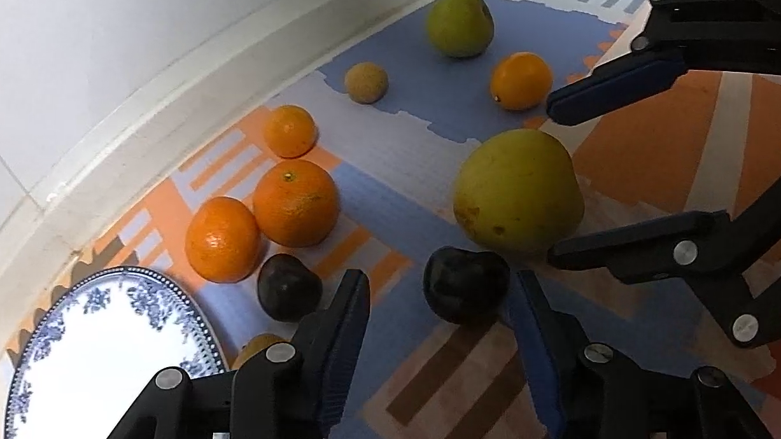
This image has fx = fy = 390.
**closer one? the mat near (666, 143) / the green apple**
the mat

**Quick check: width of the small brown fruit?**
2.9 cm

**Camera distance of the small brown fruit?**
23.6 cm

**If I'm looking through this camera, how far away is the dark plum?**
12.6 cm

